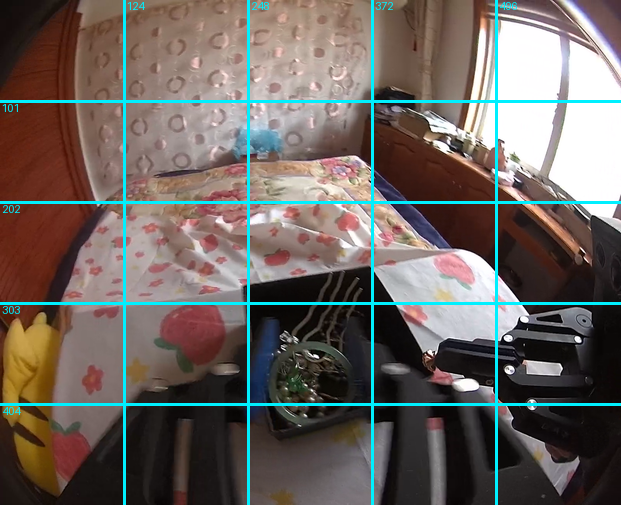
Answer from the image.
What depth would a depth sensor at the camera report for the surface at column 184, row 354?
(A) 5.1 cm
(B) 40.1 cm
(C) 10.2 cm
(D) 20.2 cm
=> (D) 20.2 cm
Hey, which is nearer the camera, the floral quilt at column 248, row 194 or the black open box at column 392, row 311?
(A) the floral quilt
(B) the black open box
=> (B) the black open box
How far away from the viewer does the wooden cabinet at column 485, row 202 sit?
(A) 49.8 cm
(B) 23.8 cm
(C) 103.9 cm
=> (C) 103.9 cm
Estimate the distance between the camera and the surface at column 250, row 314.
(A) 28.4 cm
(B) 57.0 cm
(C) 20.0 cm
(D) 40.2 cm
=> (C) 20.0 cm
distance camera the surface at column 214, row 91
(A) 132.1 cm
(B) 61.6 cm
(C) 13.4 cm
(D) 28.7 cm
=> (A) 132.1 cm
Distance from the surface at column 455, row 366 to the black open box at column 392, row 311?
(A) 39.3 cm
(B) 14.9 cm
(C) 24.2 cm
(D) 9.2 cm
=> (D) 9.2 cm
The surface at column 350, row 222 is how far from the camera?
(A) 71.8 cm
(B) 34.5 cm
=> (A) 71.8 cm
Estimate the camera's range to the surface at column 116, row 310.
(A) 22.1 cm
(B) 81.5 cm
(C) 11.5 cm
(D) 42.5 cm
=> (A) 22.1 cm
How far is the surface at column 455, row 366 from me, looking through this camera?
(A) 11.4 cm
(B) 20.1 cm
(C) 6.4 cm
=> (A) 11.4 cm
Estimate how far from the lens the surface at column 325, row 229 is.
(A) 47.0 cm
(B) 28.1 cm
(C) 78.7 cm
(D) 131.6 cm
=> (C) 78.7 cm
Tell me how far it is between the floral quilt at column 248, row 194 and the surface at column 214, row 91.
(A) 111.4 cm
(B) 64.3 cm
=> (A) 111.4 cm
